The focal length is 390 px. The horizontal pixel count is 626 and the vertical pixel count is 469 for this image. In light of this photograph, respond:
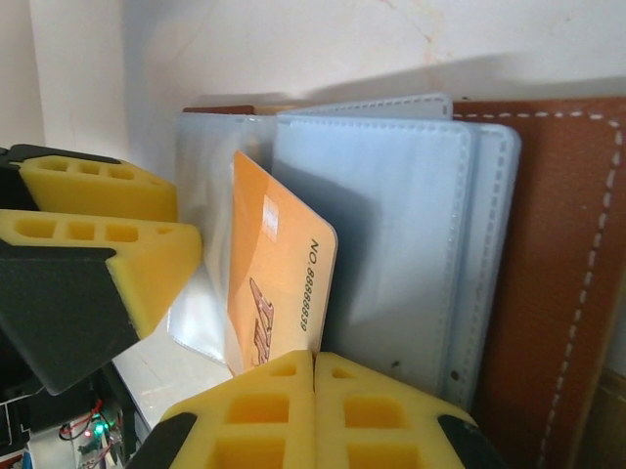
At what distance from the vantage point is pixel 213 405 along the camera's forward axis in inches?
2.60

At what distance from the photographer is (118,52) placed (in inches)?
9.07

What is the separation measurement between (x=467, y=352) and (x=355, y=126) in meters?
0.049

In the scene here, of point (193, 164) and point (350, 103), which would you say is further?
point (193, 164)

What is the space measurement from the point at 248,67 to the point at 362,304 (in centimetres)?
8.9

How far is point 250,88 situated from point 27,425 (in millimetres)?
376

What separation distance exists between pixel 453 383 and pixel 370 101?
0.205 feet

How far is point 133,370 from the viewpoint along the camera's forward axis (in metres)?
0.301

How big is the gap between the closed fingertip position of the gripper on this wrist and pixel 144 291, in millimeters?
64

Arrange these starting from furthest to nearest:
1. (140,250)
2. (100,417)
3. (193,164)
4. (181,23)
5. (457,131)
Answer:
(100,417)
(181,23)
(193,164)
(140,250)
(457,131)

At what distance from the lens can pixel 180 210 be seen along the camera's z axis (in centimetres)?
15.7

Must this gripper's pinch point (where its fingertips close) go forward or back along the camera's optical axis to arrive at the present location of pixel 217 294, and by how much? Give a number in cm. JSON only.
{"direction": "forward", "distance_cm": 4.6}

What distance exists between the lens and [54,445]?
1.178 ft

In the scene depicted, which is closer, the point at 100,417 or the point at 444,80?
the point at 444,80

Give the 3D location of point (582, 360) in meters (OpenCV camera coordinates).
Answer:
(0.043, 0.020, 0.061)

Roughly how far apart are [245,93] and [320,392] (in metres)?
0.101

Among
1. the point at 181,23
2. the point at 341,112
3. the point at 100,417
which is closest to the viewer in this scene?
the point at 341,112

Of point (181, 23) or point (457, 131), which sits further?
point (181, 23)

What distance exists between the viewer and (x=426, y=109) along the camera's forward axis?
2.91 inches

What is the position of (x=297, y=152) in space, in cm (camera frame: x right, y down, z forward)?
(-0.3, -2.0, 9.4)

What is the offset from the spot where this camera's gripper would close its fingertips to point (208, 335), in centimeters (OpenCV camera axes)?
(-4.1, 0.6, 5.6)

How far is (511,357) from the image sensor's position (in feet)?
0.226

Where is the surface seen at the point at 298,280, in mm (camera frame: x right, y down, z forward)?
(-3, 11, 90)

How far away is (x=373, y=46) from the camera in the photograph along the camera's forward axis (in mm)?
88

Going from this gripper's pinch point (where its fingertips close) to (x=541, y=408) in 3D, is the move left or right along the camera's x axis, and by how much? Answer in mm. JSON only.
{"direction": "right", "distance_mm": 39}

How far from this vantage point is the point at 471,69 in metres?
0.072

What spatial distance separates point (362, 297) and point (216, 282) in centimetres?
7.3
